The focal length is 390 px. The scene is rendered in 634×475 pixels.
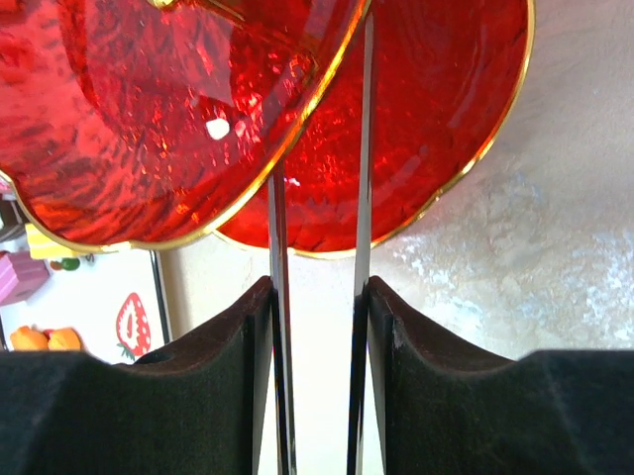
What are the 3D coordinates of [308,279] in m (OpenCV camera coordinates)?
(-0.010, 0.025, 0.263)

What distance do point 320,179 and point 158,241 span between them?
13.5cm

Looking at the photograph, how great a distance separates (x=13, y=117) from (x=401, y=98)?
17.6 cm

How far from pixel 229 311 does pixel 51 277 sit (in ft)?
1.250

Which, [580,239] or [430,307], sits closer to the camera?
[580,239]

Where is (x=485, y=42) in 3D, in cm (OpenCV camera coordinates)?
(7.7, -9.6, 18.3)

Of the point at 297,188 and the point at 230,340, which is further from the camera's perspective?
the point at 297,188

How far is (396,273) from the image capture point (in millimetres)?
235

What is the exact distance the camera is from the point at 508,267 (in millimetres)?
207

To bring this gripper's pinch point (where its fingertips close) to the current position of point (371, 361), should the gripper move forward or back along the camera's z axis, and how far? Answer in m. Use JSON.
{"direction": "back", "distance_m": 0.027}

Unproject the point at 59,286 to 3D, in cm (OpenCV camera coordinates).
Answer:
(-26.6, 4.4, 38.8)

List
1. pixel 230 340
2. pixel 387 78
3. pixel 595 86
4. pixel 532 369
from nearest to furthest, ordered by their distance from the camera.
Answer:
pixel 532 369
pixel 230 340
pixel 595 86
pixel 387 78

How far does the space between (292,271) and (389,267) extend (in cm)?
6.9

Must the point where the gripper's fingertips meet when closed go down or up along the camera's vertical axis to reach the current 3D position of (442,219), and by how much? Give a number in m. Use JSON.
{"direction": "up", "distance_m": 0.029}

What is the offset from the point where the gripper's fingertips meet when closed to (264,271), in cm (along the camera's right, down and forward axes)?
(-4.1, 0.5, 12.8)

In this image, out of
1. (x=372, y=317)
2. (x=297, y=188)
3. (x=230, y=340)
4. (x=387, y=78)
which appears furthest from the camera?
(x=297, y=188)

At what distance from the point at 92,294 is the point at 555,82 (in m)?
0.397

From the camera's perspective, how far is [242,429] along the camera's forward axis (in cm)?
8.2

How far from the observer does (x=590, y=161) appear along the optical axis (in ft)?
0.605

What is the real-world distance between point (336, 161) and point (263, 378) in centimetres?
15.1

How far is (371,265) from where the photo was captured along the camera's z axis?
24.2 cm

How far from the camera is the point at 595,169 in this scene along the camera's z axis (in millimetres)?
184

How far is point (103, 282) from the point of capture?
1.165 ft

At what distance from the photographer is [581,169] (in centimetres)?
18.6

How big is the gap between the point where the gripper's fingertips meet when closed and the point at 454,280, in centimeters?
10.4

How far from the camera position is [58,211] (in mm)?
135

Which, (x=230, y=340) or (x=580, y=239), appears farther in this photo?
(x=580, y=239)
